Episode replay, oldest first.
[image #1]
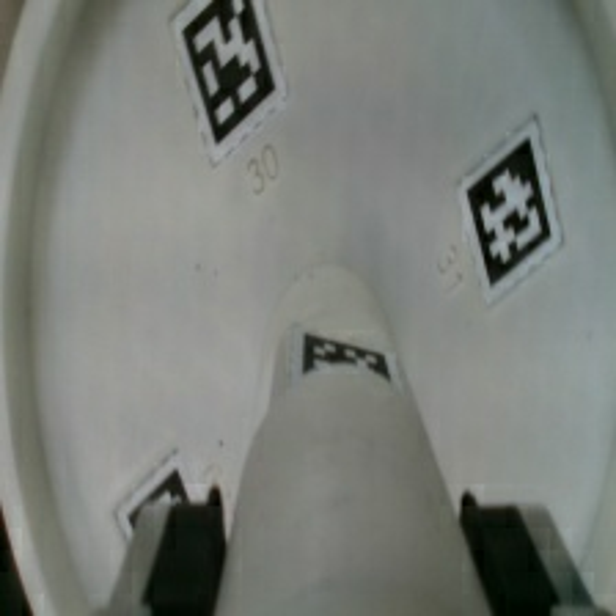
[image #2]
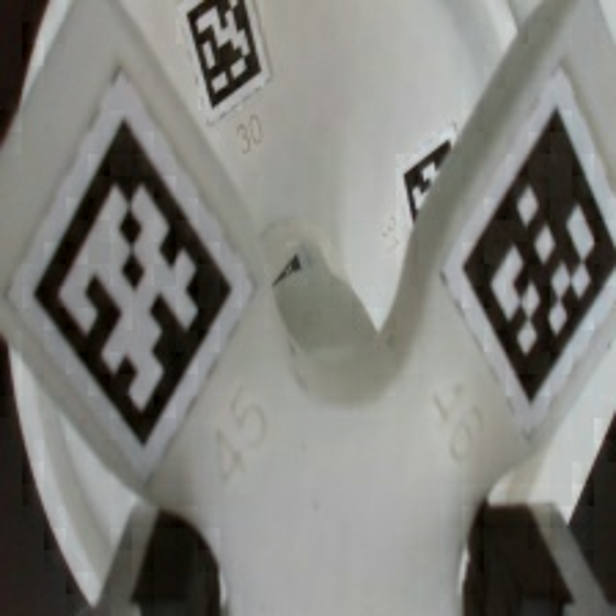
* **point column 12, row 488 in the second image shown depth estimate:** 0.179m
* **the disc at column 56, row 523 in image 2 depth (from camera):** 0.171m
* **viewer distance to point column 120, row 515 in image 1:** 0.152m
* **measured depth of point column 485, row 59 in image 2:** 0.170m
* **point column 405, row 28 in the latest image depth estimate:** 0.172m
